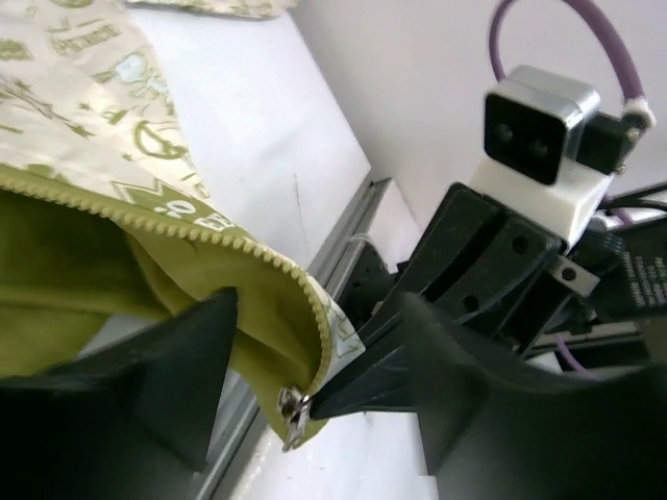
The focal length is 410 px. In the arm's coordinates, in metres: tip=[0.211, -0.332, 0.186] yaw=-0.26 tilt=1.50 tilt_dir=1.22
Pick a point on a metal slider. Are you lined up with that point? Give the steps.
Metal slider: at (295, 408)
Where the gripper would land if lowered vertically: (82, 375)
Gap right in the image ≈ 0.027 m
Gap up in the image ≈ -0.030 m
Image right, in the arm's axes = (cos(yaw), sin(yaw)) = (cos(-0.26), sin(-0.26)) = (0.966, -0.257)
Image up, in the arm's axes = (-sin(yaw), cos(yaw)) = (0.257, 0.966)
Move = gap right * image right + gap up * image up = 0.027 * (0.966, -0.257) + (-0.030) * (0.257, 0.966) = (0.018, -0.036) m
Goal = tip + move = (0.211, -0.332) + (0.018, -0.036) = (0.229, -0.368) m
Length of the move = sqrt(0.018^2 + (-0.036)^2) = 0.040 m
Lined up (within 0.02 m)? 0.040 >= 0.02, so no
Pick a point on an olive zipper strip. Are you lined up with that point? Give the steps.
Olive zipper strip: at (198, 234)
Where the gripper would land if lowered vertically: (82, 375)
Gap right in the image ≈ -0.053 m (measured parallel to the ground, though from here the point appears right of the landing spot)
Gap up in the image ≈ -0.001 m
Image right, in the arm's axes = (cos(yaw), sin(yaw)) = (cos(-0.26), sin(-0.26)) = (0.966, -0.257)
Image up, in the arm's axes = (-sin(yaw), cos(yaw)) = (0.257, 0.966)
Move = gap right * image right + gap up * image up = -0.053 * (0.966, -0.257) + (-0.001) * (0.257, 0.966) = (-0.051, 0.013) m
Goal = tip + move = (0.211, -0.332) + (-0.051, 0.013) = (0.160, -0.319) m
Length of the move = sqrt((-0.051)^2 + 0.013^2) = 0.053 m
Lined up (within 0.02 m)? 0.053 >= 0.02, so no
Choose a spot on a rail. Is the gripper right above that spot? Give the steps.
Rail: at (339, 234)
Where the gripper would land if lowered vertically: (82, 375)
Gap right in the image ≈ 0.264 m
Gap up in the image ≈ 0.256 m
Image right, in the arm's axes = (cos(yaw), sin(yaw)) = (cos(-0.26), sin(-0.26)) = (0.966, -0.257)
Image up, in the arm's axes = (-sin(yaw), cos(yaw)) = (0.257, 0.966)
Move = gap right * image right + gap up * image up = 0.264 * (0.966, -0.257) + 0.256 * (0.257, 0.966) = (0.321, 0.179) m
Goal = tip + move = (0.211, -0.332) + (0.321, 0.179) = (0.532, -0.153) m
Length of the move = sqrt(0.321^2 + 0.179^2) = 0.368 m
Lined up (within 0.02 m)? 0.368 >= 0.02, so no
